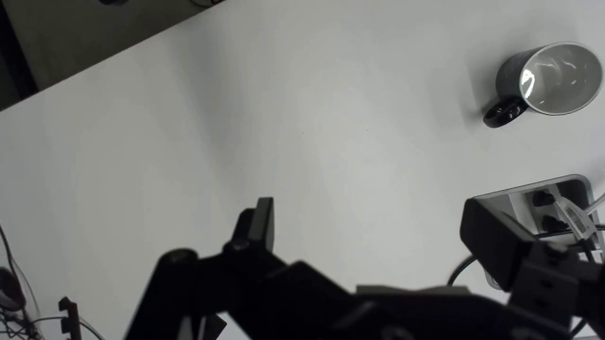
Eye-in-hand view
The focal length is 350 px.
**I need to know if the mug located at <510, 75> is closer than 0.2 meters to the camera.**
no

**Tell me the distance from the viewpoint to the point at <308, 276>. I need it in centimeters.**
9.3 centimeters

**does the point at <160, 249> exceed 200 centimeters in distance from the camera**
no

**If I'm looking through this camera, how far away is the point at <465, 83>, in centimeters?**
51.3 centimeters

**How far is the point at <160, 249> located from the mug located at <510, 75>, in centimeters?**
69.5 centimeters

